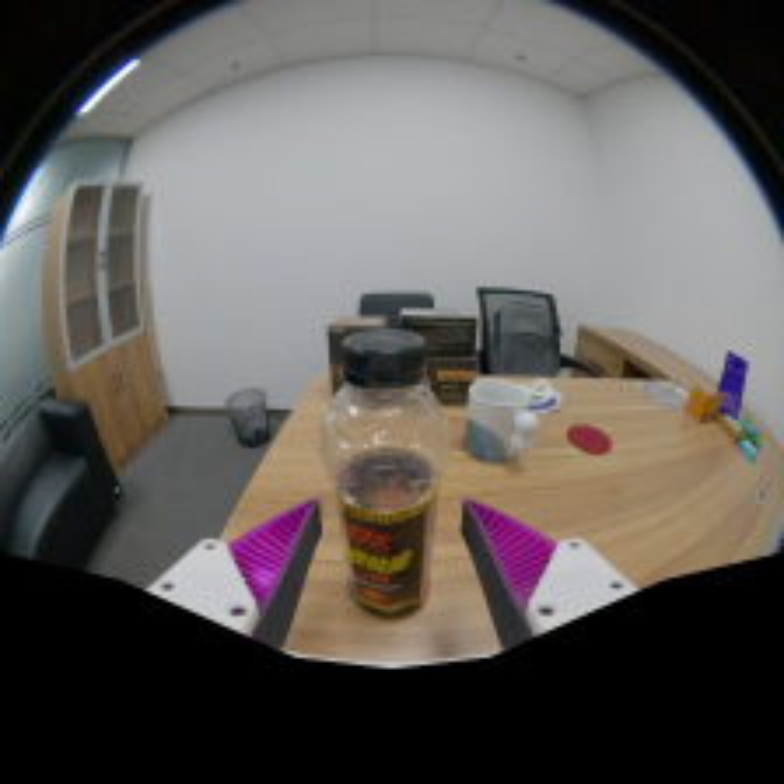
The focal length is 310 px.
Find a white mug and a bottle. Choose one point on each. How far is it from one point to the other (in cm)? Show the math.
White mug: at (498, 421), depth ≈ 38.4 cm
Bottle: at (386, 435), depth ≈ 13.8 cm
Gap in the image plane ≈ 14.2 cm
Depth gap = 38.4 - 13.8 = 24.6 cm
Straight-line distance = √(gap in the image plane² + depth gap²) = √(14.2² + 24.6²) = 28.4 cm
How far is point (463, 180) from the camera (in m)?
1.415
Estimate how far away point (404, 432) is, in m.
0.140
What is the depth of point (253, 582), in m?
0.079
